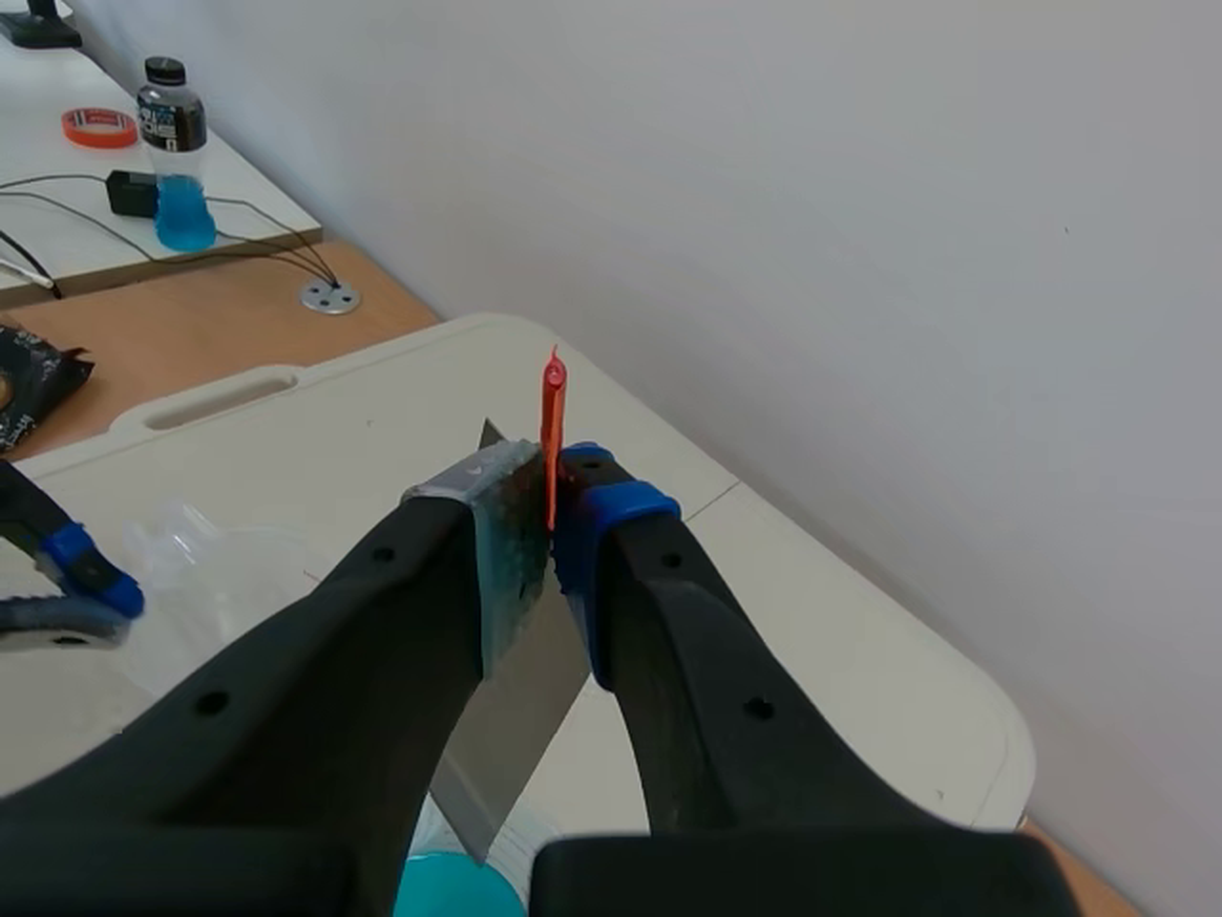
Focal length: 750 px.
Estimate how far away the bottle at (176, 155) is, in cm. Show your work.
Actual size ≈ 22.6 cm
Edges: (165, 58), (187, 252)
Size in pixels = √((187 − 165)² + (252 − 58)²) = 195 px
Depth = focal length × actual size ÷ size in pixels = 750 × 22.6 ÷ 195 = 86.9 cm
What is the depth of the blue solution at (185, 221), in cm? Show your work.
Actual size ≈ 9.2 cm
Edges: (185, 176), (185, 251)
Size in pixels = 251 − 176 = 75 px
Depth = focal length × actual size ÷ size in pixels = 750 × 9.2 ÷ 75 = 92.0 cm
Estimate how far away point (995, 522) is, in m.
0.618
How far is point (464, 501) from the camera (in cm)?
10.2
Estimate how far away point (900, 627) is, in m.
0.531
